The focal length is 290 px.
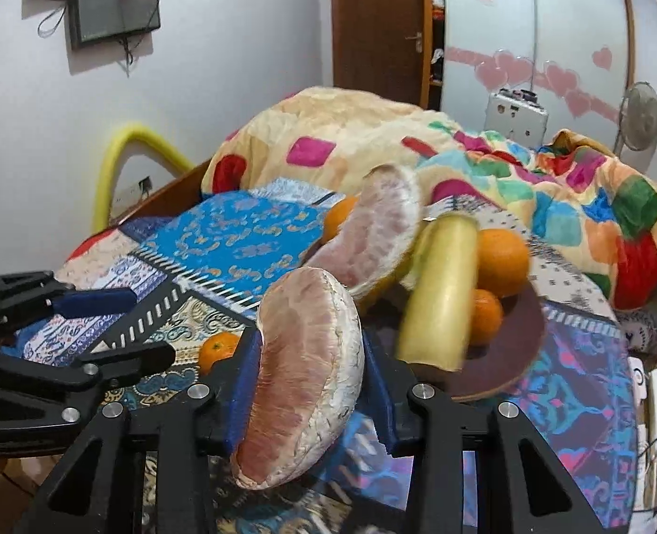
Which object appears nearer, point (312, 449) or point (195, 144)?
point (312, 449)

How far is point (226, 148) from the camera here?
0.66 meters

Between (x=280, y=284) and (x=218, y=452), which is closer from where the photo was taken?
(x=218, y=452)

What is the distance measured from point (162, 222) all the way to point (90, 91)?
817 millimetres

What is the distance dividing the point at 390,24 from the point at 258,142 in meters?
2.20

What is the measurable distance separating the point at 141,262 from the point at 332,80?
2.72 m

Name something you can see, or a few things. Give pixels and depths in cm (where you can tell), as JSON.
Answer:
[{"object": "pink pomelo wedge", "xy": [363, 240], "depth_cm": 17.7}, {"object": "dark brown plate", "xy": [524, 344], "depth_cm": 16.0}, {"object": "pale yellow-green fruit", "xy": [441, 297], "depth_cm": 14.6}, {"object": "loose orange", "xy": [217, 352]}]

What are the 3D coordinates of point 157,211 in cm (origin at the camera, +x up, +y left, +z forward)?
(12.4, 37.6, 56.1)

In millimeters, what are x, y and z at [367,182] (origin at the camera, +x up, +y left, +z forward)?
(58, -27, 193)

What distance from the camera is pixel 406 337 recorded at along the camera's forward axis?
142 mm

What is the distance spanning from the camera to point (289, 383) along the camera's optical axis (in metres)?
0.10

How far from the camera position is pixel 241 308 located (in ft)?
0.69

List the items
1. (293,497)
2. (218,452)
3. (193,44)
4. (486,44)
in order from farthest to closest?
1. (486,44)
2. (193,44)
3. (293,497)
4. (218,452)

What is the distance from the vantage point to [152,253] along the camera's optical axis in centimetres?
26.5

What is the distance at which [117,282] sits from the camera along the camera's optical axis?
0.738 feet

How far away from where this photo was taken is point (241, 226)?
30.1 cm

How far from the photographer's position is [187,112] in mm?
1174

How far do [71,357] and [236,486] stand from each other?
0.17 metres
